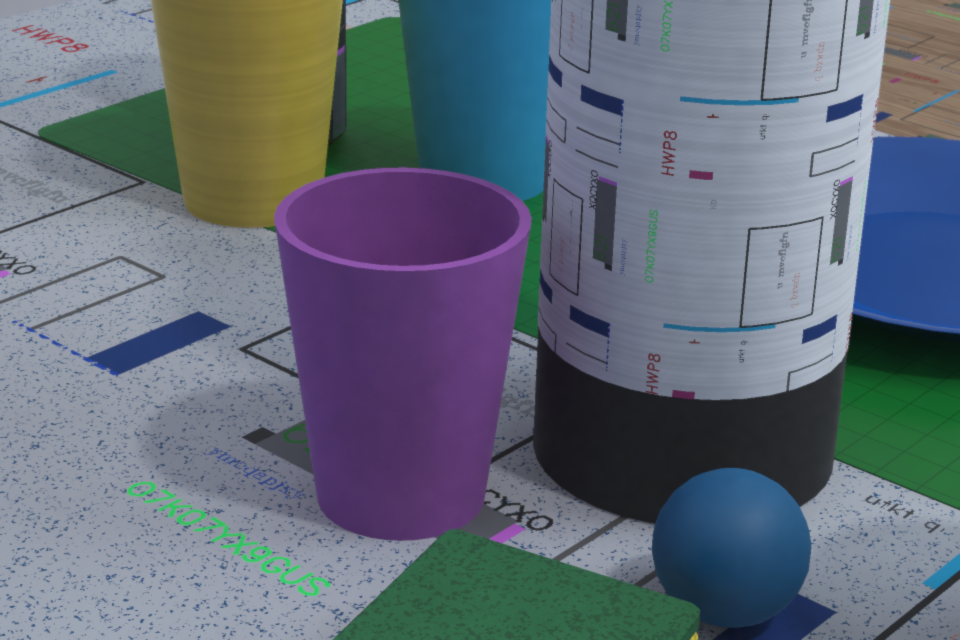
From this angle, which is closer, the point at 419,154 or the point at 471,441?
the point at 471,441

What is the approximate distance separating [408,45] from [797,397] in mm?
251

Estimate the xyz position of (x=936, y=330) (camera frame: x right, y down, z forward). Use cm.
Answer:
(14.1, 0.3, 60.9)

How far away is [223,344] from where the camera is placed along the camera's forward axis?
2.074ft

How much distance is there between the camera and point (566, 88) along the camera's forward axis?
0.511 meters

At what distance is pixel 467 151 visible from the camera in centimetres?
72.5

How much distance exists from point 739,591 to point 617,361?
0.077 metres

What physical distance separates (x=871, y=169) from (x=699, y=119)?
271 mm

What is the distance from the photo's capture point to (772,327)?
51.6 centimetres

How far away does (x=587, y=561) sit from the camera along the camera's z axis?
0.526 meters

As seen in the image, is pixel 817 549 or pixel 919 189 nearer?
pixel 817 549

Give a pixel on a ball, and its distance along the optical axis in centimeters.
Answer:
[732, 547], 47.7 centimeters

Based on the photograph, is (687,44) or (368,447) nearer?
(687,44)

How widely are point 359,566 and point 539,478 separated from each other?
6.7cm

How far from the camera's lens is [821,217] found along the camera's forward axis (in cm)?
50.9

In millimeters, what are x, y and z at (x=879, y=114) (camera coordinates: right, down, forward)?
(619, -318, 3061)

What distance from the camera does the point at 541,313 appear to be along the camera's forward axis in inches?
21.76

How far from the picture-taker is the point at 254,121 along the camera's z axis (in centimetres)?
69.0
